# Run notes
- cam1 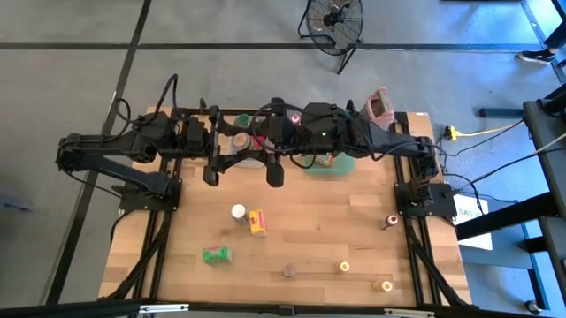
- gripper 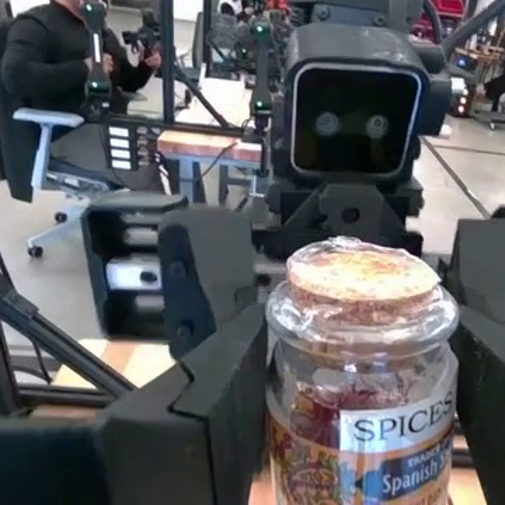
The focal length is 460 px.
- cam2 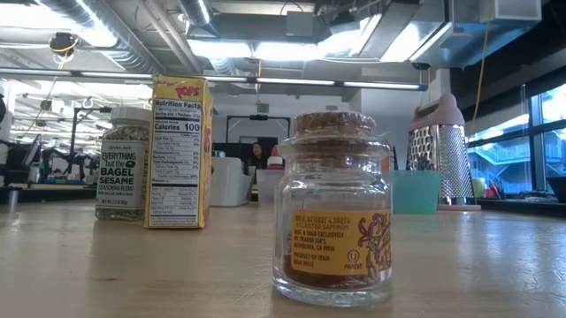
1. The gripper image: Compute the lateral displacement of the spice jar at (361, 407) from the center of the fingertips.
0.003 metres left
